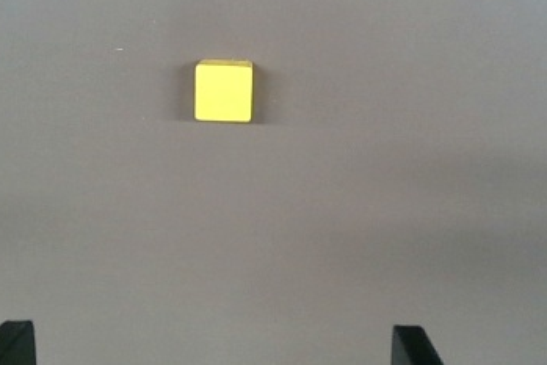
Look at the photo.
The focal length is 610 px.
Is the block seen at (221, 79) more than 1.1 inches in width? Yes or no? Yes.
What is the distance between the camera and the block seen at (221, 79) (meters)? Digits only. 0.532
